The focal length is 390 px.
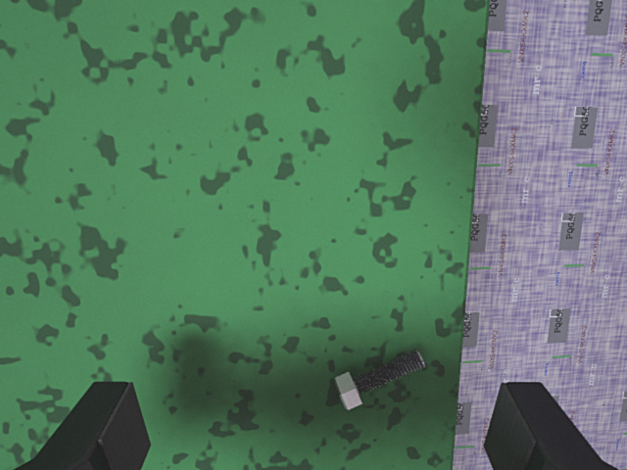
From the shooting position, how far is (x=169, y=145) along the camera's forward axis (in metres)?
0.103

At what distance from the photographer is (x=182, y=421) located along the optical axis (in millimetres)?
118

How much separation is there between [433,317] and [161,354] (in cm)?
8.1

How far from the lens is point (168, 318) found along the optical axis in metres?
0.111

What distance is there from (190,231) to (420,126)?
70 mm

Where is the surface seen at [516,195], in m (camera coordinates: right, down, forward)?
(0.415, -0.081, 0.806)

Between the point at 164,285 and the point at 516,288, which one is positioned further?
the point at 516,288

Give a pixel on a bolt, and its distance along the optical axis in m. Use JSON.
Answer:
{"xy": [375, 377], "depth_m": 0.115}

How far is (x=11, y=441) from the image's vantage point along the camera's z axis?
4.44 inches

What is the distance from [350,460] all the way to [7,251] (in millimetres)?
117

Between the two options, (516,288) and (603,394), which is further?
(603,394)

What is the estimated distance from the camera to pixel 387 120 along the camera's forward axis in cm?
10.8

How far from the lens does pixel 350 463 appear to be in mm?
127

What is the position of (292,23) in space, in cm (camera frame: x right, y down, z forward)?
(-0.5, -5.4, 10.1)

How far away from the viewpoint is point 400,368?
0.115 m

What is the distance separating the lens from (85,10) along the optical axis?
0.095 metres

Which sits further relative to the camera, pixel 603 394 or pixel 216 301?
pixel 603 394

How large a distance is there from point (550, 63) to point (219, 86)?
2.852 feet
